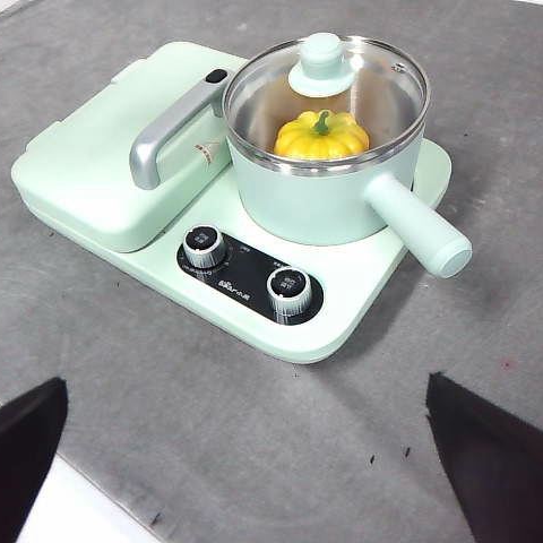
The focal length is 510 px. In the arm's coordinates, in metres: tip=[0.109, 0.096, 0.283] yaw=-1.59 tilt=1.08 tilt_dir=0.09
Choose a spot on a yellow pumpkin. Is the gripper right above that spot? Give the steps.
Yellow pumpkin: at (324, 135)
Where the gripper would land: below the image
Error right in the image ≈ 0.035 m
Error up in the image ≈ 0.303 m
Image right, in the arm's axes = (cos(yaw), sin(yaw)) = (cos(-1.59), sin(-1.59)) = (-0.019, -1.000)
Image up, in the arm's axes = (-sin(yaw), cos(yaw)) = (1.000, -0.019)
Move = error right · image right + error up · image up = 0.035 · (-0.019, -1.000) + 0.303 · (1.000, -0.019) = (0.302, -0.041) m
Target = tip + move = (0.109, 0.096) + (0.302, -0.041) = (0.411, 0.055) m
Length of the move = √(0.302² + (-0.041)²) = 0.305 m
Lined up (within 0.02 m)? 0.305 ≥ 0.02, so no
